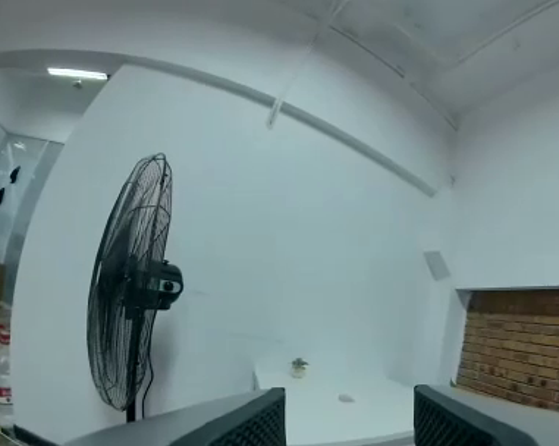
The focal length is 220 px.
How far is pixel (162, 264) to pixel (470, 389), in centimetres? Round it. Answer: 174 cm.
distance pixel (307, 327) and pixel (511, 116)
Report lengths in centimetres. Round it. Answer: 204 cm.
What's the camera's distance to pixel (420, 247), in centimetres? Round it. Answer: 128 cm.
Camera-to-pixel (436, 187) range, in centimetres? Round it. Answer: 137 cm.
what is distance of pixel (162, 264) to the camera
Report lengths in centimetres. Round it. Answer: 72 cm.
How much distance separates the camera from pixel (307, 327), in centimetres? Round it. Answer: 99 cm.
